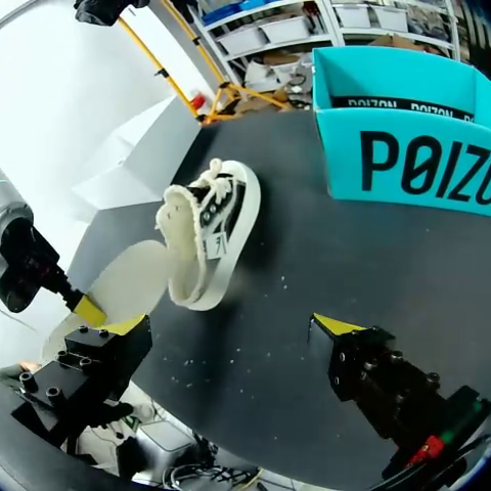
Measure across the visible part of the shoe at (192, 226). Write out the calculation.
Actual size ≈ 13.6 cm
Edges: (157, 213), (243, 247)
Size in the image = √((243 − 157)² + (247 − 213)²) = 92 px
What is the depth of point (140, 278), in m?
0.253
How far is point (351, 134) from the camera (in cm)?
18.7
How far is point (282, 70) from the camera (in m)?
1.549
